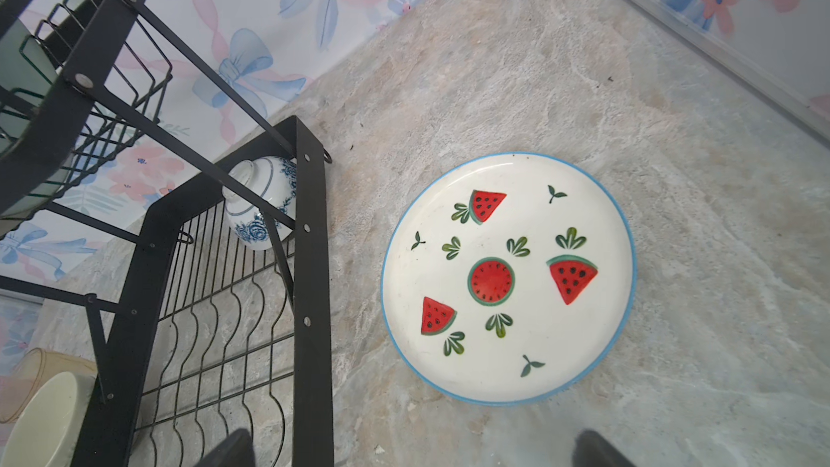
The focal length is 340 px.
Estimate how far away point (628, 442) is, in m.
0.21
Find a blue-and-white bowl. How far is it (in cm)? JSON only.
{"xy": [250, 223], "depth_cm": 38.0}
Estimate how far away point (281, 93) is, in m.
0.59
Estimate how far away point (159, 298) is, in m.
0.46
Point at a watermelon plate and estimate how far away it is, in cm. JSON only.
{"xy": [505, 277], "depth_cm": 28.2}
